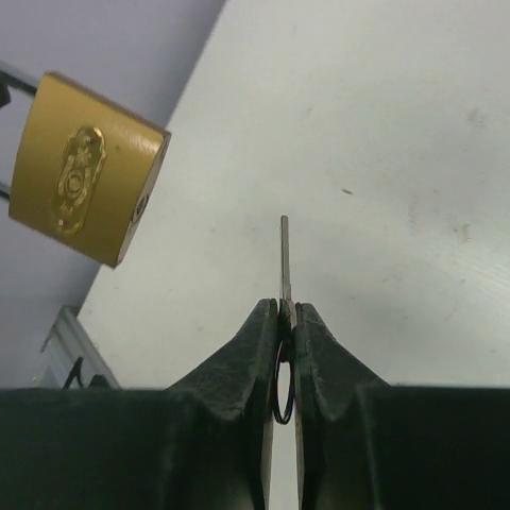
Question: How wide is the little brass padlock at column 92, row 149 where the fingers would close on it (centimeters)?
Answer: 5.0

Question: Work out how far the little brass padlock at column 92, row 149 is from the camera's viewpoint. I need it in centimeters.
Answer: 17.3

